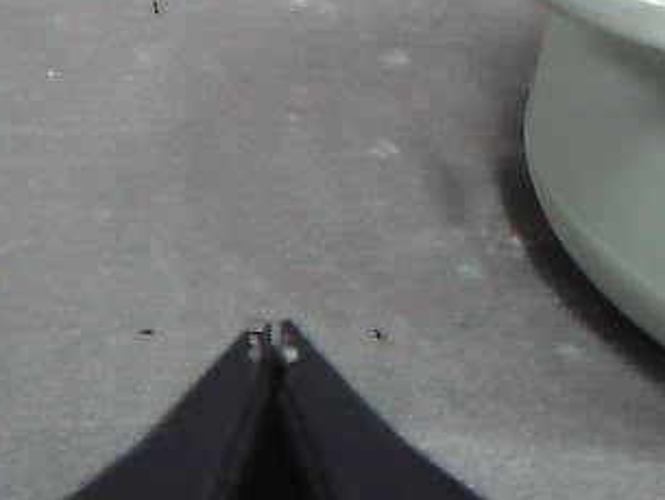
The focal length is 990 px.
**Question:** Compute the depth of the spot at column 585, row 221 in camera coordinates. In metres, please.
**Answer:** Around 0.313 meters.

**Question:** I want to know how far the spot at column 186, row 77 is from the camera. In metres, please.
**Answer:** Maybe 0.445 meters.

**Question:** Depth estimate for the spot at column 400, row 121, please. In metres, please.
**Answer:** Estimated at 0.426 meters.

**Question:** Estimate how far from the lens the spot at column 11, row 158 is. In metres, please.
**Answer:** 0.382 meters or so.

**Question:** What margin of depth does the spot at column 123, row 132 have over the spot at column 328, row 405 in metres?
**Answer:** It's 0.296 meters farther away.

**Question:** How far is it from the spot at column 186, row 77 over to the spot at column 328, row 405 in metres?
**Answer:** 0.357 meters or so.

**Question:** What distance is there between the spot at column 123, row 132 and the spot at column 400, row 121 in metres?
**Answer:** The distance is about 0.118 meters.

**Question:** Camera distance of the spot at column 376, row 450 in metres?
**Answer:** Close to 0.097 meters.

